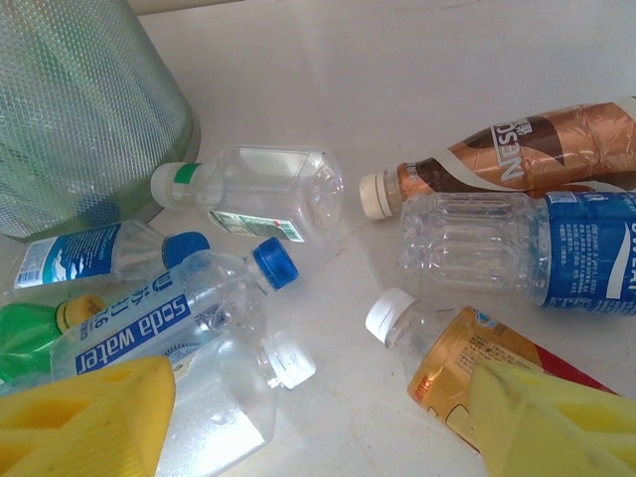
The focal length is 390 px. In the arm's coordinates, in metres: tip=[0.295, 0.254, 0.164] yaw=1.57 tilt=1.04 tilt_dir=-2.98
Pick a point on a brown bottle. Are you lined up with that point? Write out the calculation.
Brown bottle: at (577, 148)
Where the gripper would land, going straight down: (390, 435)
Error right in the image ≈ 0.120 m
Error up in the image ≈ 0.133 m
Image right, in the arm's axes = (cos(yaw), sin(yaw)) = (cos(1.57), sin(1.57)) = (0.001, 1.000)
Image up, in the arm's axes = (-sin(yaw), cos(yaw)) = (-1.000, 0.001)
Move = error right × image right + error up × image up = 0.120 × (0.001, 1.000) + 0.133 × (-1.000, 0.001) = (-0.133, 0.120) m
Target = tip + move = (0.295, 0.254) + (-0.133, 0.120) = (0.162, 0.374) m
Length of the move = √((-0.133)² + 0.120²) = 0.179 m
Lined up (within 0.02 m)? 0.179 ≥ 0.02, so no
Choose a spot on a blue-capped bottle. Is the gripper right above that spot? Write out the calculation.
Blue-capped bottle: at (213, 290)
Where the gripper would land, going straight down: (390, 435)
Error right in the image ≈ -0.095 m
Error up in the image ≈ 0.077 m
Image right, in the arm's axes = (cos(yaw), sin(yaw)) = (cos(1.57), sin(1.57)) = (0.001, 1.000)
Image up, in the arm's axes = (-sin(yaw), cos(yaw)) = (-1.000, 0.001)
Move = error right × image right + error up × image up = -0.095 × (0.001, 1.000) + 0.077 × (-1.000, 0.001) = (-0.077, -0.095) m
Target = tip + move = (0.295, 0.254) + (-0.077, -0.095) = (0.218, 0.159) m
Length of the move = √((-0.077)² + (-0.095)²) = 0.122 m
Lined up (within 0.02 m)? 0.122 ≥ 0.02, so no
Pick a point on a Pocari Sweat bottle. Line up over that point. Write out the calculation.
Pocari Sweat bottle: at (557, 250)
Where the gripper would land, going straight down: (390, 435)
Error right in the image ≈ 0.093 m
Error up in the image ≈ 0.072 m
Image right, in the arm's axes = (cos(yaw), sin(yaw)) = (cos(1.57), sin(1.57)) = (0.001, 1.000)
Image up, in the arm's axes = (-sin(yaw), cos(yaw)) = (-1.000, 0.001)
Move = error right × image right + error up × image up = 0.093 × (0.001, 1.000) + 0.072 × (-1.000, 0.001) = (-0.072, 0.093) m
Target = tip + move = (0.295, 0.254) + (-0.072, 0.093) = (0.223, 0.347) m
Length of the move = √((-0.072)² + 0.093²) = 0.118 m
Lined up to begin with (within 0.02 m)? 0.118 ≥ 0.02, so no
